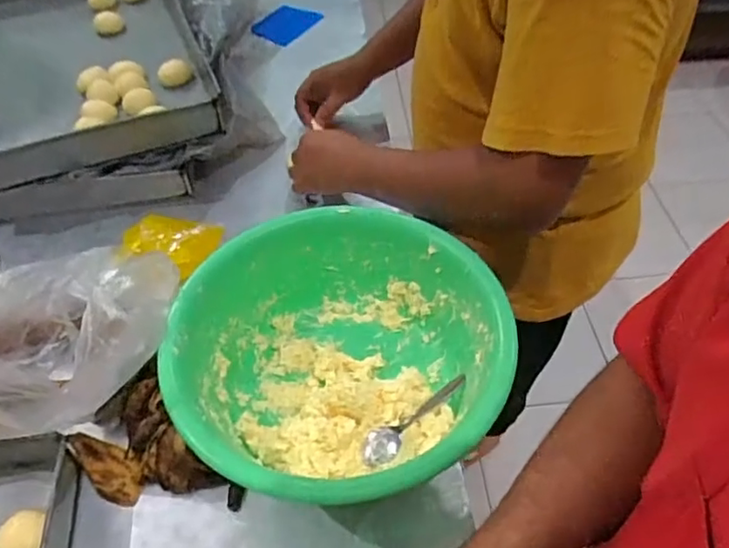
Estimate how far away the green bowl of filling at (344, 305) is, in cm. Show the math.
Opposite edges: (157, 354), (517, 354)
True size across the view ≈ 35.3 cm
Apparent size = 517 - 157 = 360 px
Focal length ≈ 600 px
Depth = focal length * true size / apparent size = 600 * 35.3 / 360 = 58.8 cm
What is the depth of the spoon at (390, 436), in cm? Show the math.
Opposite edges: (461, 374), (370, 465)
True size across the view ≈ 12.1 cm
Apparent size = sqrt((461 - 370)^2 + (465 - 374)^2) = 129 px
Depth = focal length * true size / apparent size = 600 * 12.1 / 129 = 56.3 cm
